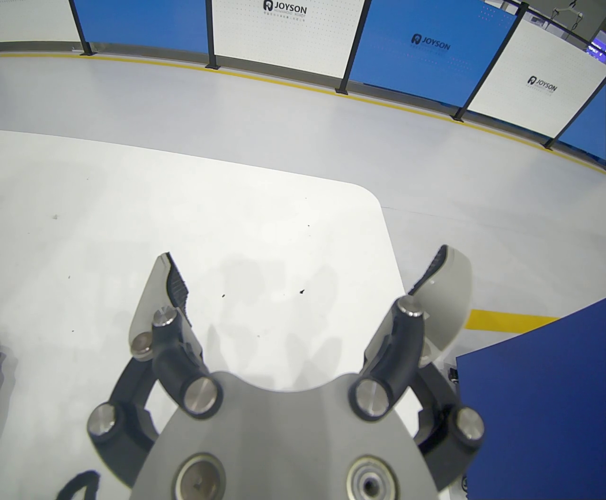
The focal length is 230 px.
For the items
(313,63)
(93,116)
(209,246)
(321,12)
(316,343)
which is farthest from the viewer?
(313,63)

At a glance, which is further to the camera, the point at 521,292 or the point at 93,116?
the point at 93,116

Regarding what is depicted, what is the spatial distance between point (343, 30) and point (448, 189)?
1809 mm

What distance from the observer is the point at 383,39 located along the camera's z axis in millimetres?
2070

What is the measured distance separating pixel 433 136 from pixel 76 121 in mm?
3008

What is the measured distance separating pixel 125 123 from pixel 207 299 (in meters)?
1.924

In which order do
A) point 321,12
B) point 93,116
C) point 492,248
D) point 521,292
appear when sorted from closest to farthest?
point 521,292
point 492,248
point 93,116
point 321,12

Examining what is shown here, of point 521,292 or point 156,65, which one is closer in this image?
point 521,292

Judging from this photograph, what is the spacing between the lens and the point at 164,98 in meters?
1.841

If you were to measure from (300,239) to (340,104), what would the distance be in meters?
2.416

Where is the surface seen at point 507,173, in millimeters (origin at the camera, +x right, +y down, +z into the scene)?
(2062, -667, 2021)

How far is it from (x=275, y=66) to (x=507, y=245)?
265.4cm

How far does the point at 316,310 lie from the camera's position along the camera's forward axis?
0.873 ft

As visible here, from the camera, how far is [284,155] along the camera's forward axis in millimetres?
1579

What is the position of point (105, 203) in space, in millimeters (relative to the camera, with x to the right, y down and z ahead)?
(-265, -55, 314)

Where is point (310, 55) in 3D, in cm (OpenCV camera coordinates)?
(18.4, -190.8, 222.9)

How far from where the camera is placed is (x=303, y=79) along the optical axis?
2.403 meters

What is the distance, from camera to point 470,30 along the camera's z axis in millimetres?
1926

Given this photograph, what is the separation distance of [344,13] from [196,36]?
1466mm

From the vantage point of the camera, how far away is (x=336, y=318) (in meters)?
0.263

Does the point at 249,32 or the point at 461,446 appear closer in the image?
the point at 461,446

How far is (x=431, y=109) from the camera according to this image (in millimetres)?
2560

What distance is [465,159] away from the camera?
200.4 cm
